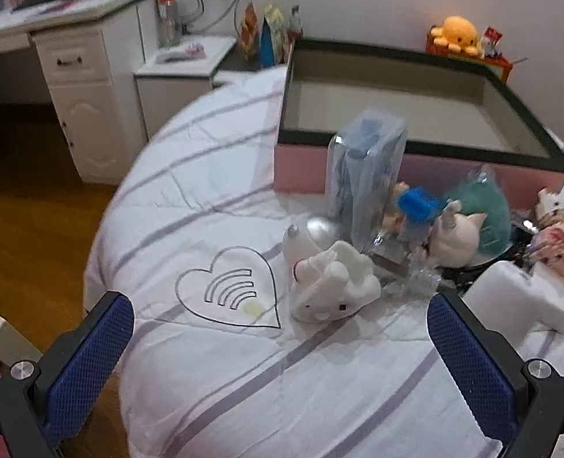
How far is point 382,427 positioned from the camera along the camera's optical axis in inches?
6.36

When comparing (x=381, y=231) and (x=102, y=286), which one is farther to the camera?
(x=102, y=286)

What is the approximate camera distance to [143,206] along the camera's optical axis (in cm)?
26.4

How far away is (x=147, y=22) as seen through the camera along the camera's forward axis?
43.03 inches

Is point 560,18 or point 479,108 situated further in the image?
point 560,18

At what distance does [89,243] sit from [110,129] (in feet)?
1.359

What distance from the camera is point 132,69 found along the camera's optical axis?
1082 mm

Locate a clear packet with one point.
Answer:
[363, 170]

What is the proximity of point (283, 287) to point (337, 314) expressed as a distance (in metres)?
0.039

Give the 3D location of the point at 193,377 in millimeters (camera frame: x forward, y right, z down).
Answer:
(182, -48, 83)

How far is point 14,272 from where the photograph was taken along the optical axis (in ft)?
3.314

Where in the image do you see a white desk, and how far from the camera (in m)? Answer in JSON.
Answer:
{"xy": [15, 25], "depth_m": 0.800}

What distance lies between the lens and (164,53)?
1141mm

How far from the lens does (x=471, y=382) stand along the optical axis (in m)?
0.079

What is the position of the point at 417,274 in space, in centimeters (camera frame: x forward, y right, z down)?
(23.1, 9.3, 3.3)

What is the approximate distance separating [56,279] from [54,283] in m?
0.017

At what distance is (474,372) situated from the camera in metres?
0.078

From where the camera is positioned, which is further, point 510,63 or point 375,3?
point 375,3

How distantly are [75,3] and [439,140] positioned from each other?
1205 millimetres
